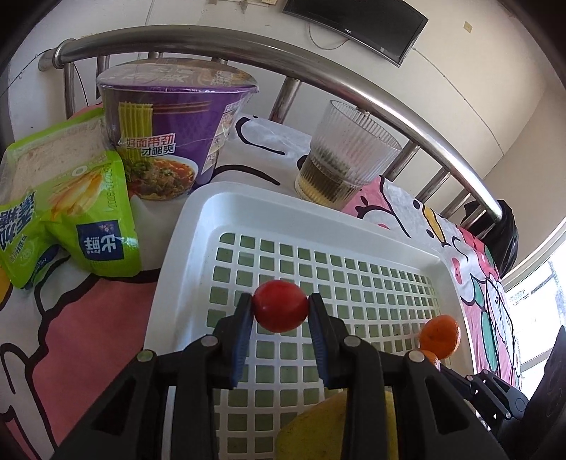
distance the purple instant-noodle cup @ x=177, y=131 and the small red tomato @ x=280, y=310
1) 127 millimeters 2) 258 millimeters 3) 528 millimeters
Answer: 1)
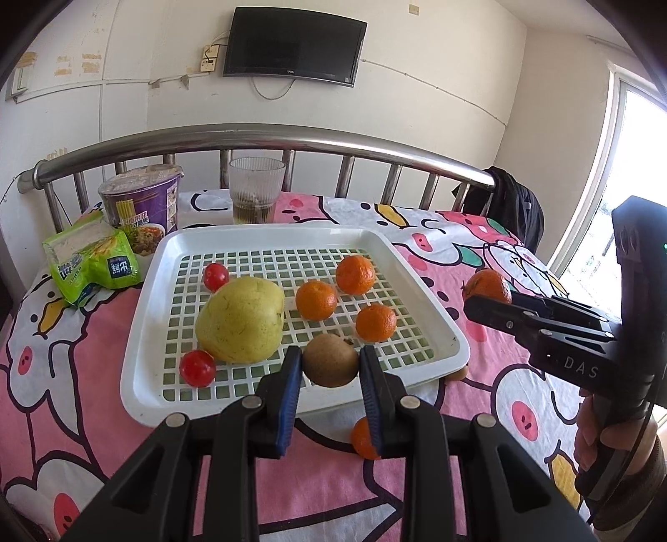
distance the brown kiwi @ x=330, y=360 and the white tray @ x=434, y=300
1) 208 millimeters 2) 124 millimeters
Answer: 1)
